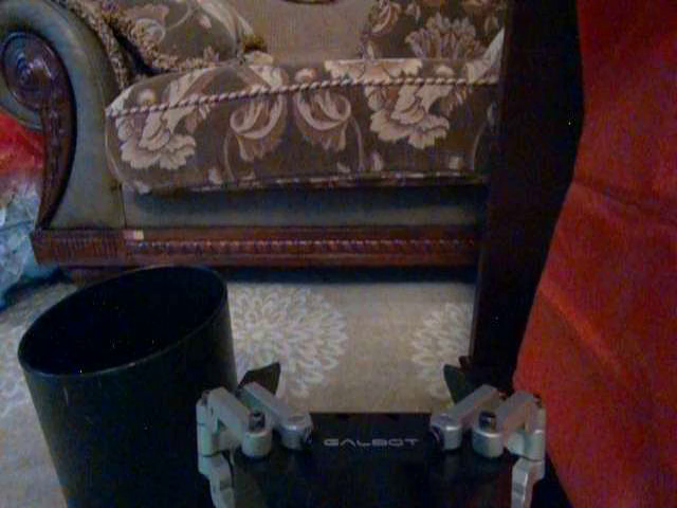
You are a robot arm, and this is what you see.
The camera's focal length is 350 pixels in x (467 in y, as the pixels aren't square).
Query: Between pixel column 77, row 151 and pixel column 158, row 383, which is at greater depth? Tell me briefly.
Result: pixel column 77, row 151
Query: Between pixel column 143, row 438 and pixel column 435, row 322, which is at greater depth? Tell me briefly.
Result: pixel column 435, row 322
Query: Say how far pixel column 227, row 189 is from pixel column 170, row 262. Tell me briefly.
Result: approx 27.7 cm
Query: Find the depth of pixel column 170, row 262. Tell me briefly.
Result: 97.7 cm, roughly.
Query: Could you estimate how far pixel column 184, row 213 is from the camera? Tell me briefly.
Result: Estimated at 95.1 cm.
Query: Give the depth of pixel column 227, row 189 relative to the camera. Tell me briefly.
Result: About 85.1 cm.
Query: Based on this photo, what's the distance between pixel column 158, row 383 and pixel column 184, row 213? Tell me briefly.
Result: 67.5 cm or so.
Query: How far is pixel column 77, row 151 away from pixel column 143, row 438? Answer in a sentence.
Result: They're about 80.7 cm apart.
